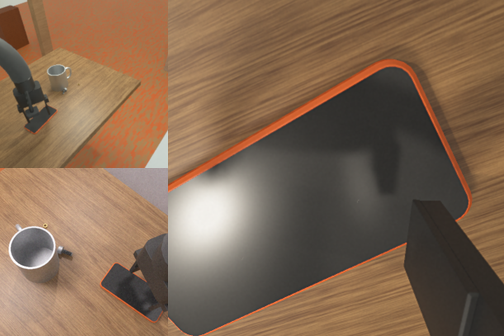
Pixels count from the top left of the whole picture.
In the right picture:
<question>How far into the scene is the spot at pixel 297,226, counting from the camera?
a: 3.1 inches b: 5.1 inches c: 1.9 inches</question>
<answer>b</answer>
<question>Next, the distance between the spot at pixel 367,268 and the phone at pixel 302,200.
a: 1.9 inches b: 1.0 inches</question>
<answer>a</answer>
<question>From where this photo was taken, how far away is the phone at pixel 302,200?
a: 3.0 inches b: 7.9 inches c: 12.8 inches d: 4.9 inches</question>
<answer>d</answer>
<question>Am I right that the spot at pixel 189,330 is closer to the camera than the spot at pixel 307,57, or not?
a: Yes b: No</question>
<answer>b</answer>
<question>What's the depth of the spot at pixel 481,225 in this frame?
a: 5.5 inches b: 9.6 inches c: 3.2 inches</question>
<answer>a</answer>
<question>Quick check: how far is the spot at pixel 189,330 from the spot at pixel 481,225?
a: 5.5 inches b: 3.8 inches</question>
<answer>a</answer>
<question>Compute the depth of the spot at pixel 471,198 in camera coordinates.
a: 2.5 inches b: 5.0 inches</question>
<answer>b</answer>
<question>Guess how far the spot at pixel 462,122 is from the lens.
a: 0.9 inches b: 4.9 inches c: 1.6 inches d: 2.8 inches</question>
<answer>b</answer>
